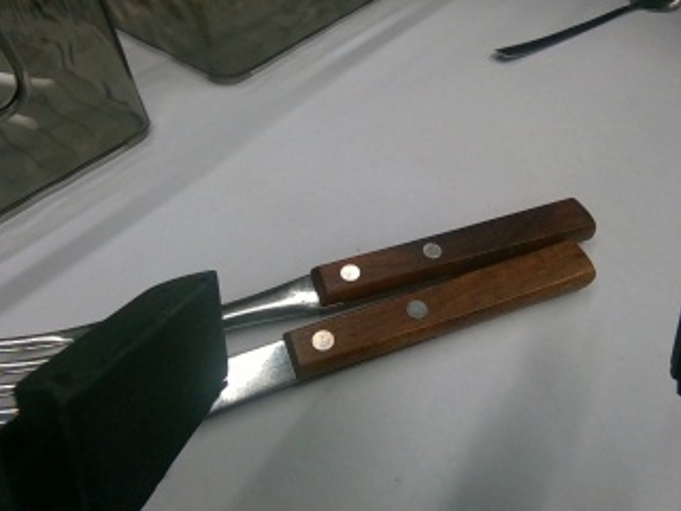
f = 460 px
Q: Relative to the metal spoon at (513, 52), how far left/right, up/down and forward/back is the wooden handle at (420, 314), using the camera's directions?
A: left: 52 mm, then down: 124 mm, then back: 109 mm
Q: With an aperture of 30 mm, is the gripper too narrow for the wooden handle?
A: no
